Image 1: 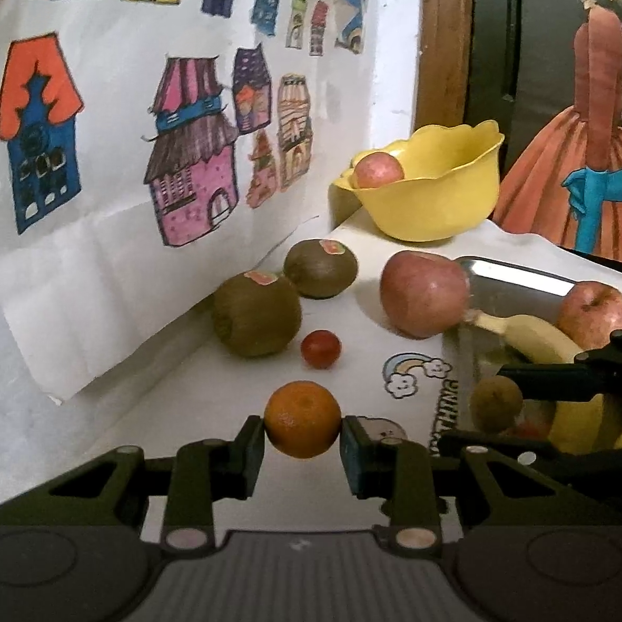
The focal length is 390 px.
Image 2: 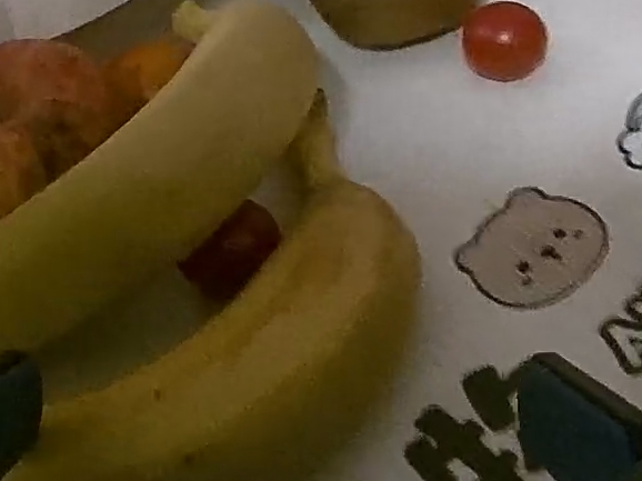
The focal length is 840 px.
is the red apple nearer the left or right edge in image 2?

Left

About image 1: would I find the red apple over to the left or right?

Right

